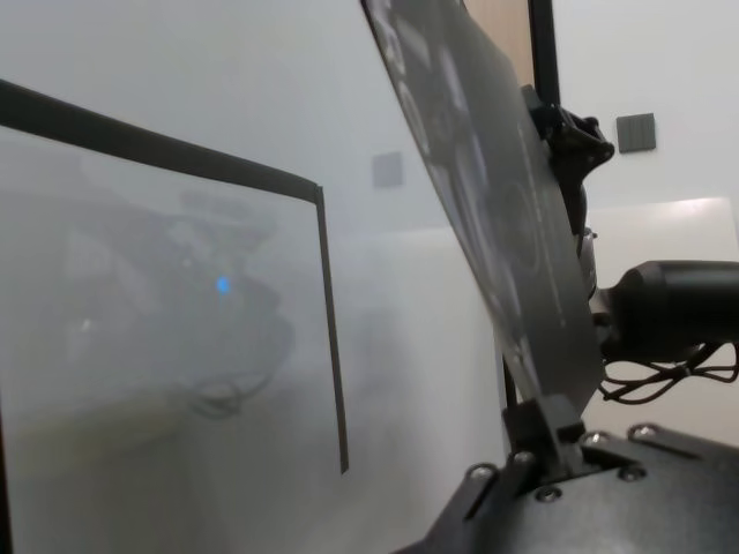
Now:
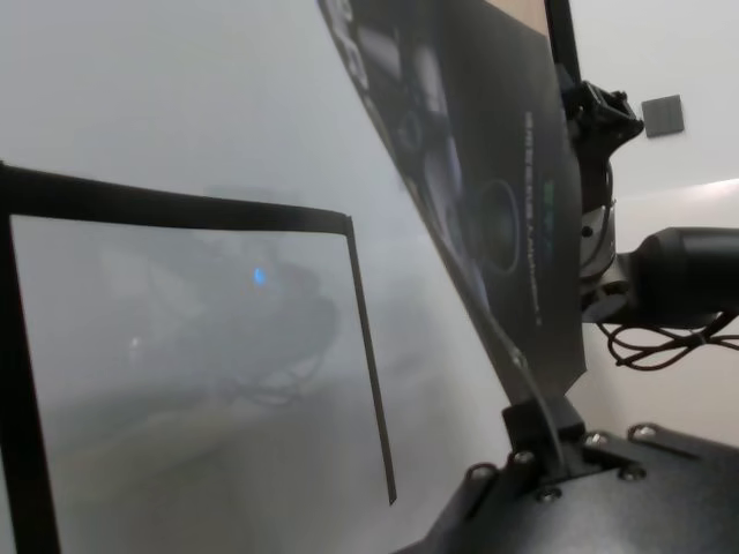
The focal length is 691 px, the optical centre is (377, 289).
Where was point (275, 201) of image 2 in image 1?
[247, 161]
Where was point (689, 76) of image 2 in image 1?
[666, 96]
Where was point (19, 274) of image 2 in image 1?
out of view
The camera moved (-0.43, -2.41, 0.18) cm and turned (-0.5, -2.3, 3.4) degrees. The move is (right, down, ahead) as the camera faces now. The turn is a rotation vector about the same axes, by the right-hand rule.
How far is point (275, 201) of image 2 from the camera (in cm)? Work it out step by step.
Same point in image 1: (247, 161)
Lens distortion: small
With the camera's turn undone = (247, 161) rotated by (0.5, 2.3, -3.4) degrees = (268, 163)
Shift in y = 163 − 201 = -38 px
Pixels from centre = 163 − 289 = -126 px
Depth = (focal length × move down − pixels from centre × move ahead) ÷ shift = (691 × (-2.41) − (-126) × 0.18) ÷ (-38) = (-1665.31 − (-22.68)) ÷ (-38) = -1642.63 ÷ (-38) = 43.2 cm
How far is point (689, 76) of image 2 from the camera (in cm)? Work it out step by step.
Same point in image 1: (666, 96)
Lens distortion: small
With the camera's turn undone = (666, 96) rotated by (0.5, 2.3, -3.4) degrees = (687, 68)
Shift in y = 68 − 76 = -8 px, too small to triangulate
Depth ≈ 189.5 cm
